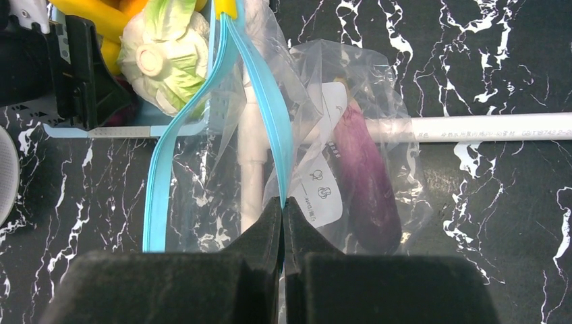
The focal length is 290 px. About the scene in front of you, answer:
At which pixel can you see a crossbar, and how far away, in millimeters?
(472, 126), 276 millimeters

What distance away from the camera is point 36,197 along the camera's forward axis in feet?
1.410

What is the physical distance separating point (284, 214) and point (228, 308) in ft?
0.278

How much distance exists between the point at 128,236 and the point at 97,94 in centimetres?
19.3

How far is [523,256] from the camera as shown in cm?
28.1

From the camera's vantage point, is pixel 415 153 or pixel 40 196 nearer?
pixel 415 153

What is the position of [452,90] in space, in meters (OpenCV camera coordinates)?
(0.175, -0.079, 0.307)

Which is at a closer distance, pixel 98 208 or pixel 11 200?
pixel 98 208

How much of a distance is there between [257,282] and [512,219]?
33.3 cm

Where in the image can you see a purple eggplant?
(367, 182)

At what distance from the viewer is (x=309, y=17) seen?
1.152ft

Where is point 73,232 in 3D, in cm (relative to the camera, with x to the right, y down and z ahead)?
(-30.2, 9.5, 40.9)

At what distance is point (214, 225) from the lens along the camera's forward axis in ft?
1.179

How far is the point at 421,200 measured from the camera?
30.5 centimetres

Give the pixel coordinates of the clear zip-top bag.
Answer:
(317, 81)

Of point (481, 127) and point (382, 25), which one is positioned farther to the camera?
point (382, 25)

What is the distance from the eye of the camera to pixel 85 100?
26.6 centimetres

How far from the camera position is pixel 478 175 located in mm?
295

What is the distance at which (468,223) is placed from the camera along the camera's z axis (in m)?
0.294

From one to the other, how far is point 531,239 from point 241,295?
347 mm
